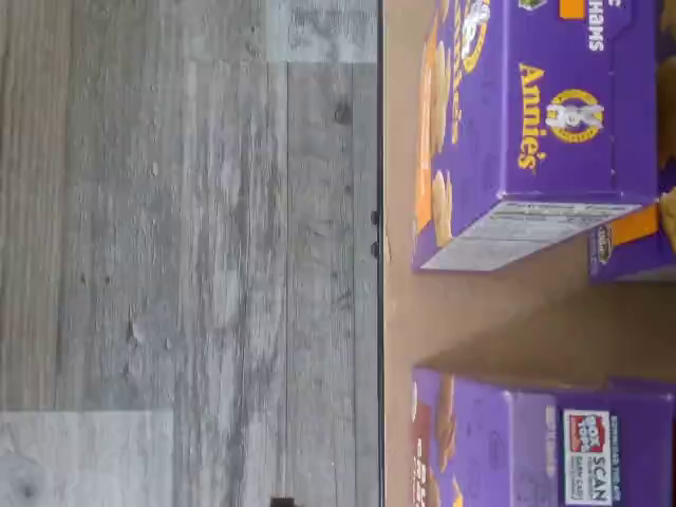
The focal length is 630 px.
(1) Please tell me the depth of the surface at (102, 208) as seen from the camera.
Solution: 449 mm.
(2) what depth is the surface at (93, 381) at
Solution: 437 mm.
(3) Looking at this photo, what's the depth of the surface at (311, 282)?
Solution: 446 mm.
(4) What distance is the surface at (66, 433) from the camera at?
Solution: 434 mm.
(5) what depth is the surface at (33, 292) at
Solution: 443 mm.
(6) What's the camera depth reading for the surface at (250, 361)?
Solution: 440 mm.
